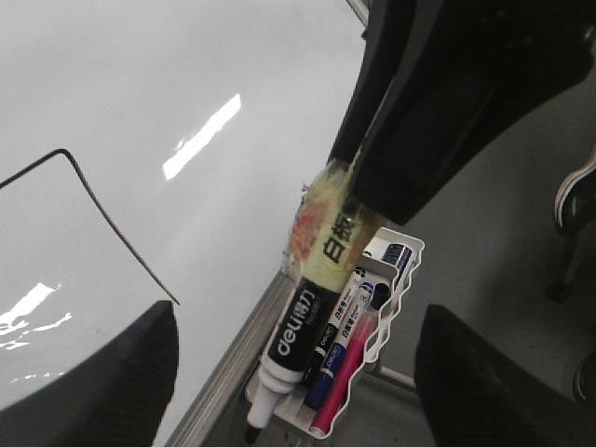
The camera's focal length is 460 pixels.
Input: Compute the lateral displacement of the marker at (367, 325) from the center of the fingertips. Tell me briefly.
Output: Measured left/right from the fingertips, the marker at (367, 325) sits 7.5 cm to the right.
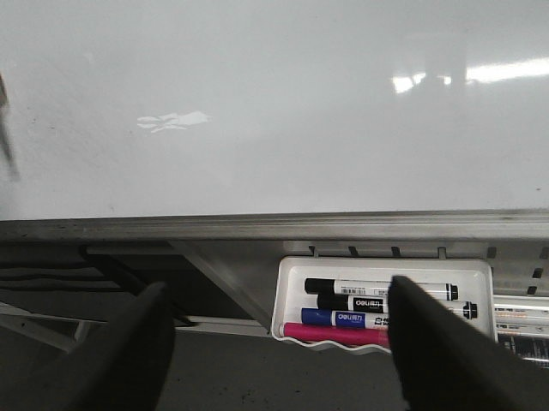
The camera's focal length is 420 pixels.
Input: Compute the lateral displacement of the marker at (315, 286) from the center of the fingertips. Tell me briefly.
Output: Measured left/right from the fingertips, the marker at (315, 286) sits 4.2 cm to the right.
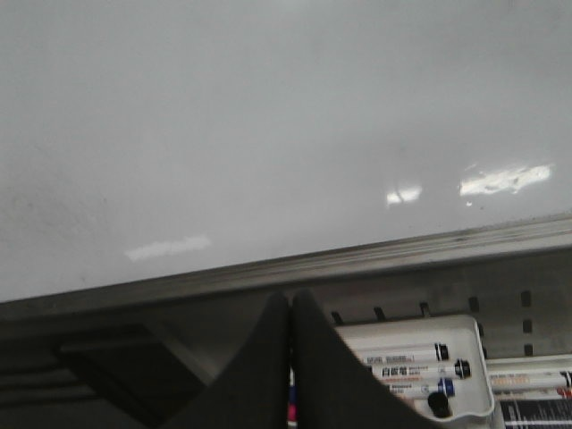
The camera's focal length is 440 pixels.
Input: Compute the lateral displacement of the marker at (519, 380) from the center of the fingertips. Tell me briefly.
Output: Measured left/right from the fingertips, the marker at (519, 380) sits 22.4 cm to the right.
